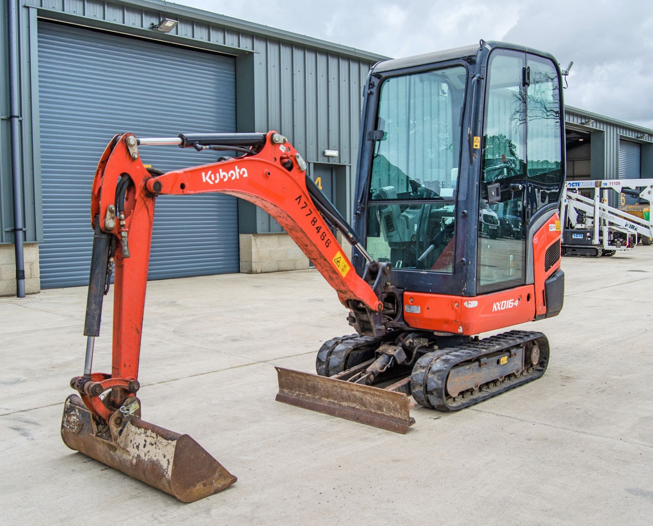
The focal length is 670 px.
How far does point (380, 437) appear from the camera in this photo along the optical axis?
15.7ft

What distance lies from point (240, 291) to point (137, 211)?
901 cm

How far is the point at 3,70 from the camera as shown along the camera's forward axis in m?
11.9

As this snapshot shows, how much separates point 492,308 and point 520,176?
1.24 metres

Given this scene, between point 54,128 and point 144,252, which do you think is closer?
point 144,252

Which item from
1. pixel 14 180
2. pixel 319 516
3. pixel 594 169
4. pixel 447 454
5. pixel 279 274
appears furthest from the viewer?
pixel 594 169

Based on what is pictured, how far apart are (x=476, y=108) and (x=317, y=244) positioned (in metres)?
1.72

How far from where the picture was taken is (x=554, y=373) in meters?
6.59

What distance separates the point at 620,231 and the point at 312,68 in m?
10.9

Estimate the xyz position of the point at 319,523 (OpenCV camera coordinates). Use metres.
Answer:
(-0.04, 1.36, 3.51)

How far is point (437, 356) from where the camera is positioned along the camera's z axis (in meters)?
5.38

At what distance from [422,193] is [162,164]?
10.2m

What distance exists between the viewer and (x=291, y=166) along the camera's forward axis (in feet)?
15.7

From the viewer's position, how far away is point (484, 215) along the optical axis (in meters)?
5.50

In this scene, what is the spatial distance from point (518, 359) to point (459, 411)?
109 centimetres

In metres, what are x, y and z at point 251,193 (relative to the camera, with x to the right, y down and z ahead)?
(-0.50, -0.46, 4.49)

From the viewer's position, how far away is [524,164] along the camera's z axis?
5977mm

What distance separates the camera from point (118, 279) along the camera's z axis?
13.1 ft

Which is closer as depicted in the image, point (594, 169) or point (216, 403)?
point (216, 403)

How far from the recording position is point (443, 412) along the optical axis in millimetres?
5301

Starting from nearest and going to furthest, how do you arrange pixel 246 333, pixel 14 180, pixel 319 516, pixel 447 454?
pixel 319 516 < pixel 447 454 < pixel 246 333 < pixel 14 180

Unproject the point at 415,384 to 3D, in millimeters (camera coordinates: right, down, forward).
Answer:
(694, 951, 5230)

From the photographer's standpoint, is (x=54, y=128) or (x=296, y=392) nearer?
(x=296, y=392)
